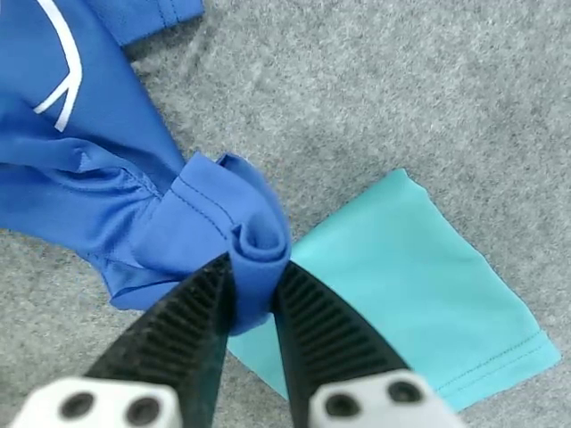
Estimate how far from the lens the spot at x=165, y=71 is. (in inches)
~7.9 inches
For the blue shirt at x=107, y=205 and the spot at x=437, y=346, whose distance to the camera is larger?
the spot at x=437, y=346
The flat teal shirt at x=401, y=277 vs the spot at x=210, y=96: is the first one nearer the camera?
no
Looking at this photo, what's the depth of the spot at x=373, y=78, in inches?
~8.6 inches
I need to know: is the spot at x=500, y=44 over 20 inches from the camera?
no
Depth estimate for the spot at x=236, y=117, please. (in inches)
~8.4 inches
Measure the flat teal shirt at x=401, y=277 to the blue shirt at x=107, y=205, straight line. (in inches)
~6.6 inches
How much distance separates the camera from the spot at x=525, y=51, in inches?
~8.9 inches
